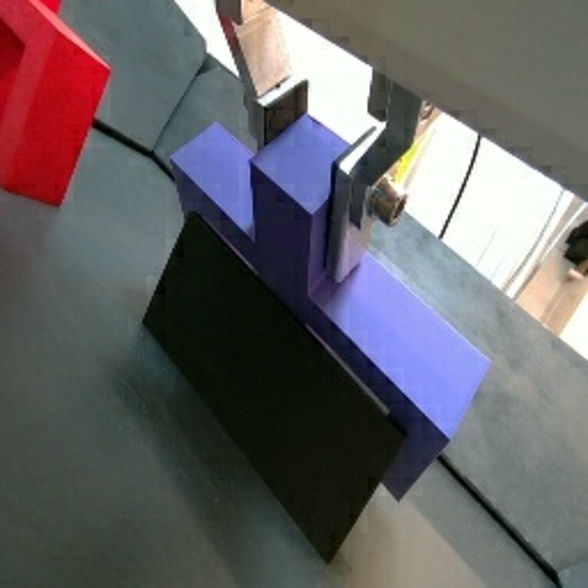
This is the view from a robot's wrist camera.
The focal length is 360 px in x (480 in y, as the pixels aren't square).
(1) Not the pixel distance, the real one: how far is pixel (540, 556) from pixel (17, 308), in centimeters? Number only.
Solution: 39.1
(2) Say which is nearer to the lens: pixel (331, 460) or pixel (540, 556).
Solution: pixel (331, 460)
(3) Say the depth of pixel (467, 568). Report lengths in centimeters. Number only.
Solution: 21.2
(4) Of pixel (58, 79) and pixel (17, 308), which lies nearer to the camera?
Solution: pixel (17, 308)
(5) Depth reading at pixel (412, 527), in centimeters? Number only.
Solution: 20.4
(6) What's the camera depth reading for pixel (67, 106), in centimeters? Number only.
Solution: 18.8
